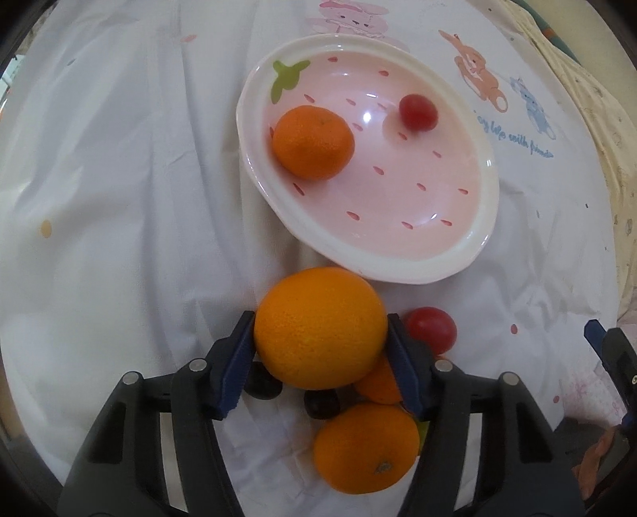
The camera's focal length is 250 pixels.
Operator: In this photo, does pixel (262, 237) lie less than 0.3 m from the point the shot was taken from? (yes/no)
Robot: yes
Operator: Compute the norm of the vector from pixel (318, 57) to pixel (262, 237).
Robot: Close to 14 cm.
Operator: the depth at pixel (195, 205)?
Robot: Depth: 11 cm.
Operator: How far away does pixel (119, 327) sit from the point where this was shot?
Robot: Somewhere near 9 cm.
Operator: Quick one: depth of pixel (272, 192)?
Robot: 11 cm.
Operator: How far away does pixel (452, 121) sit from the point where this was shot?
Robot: 17 cm or so.
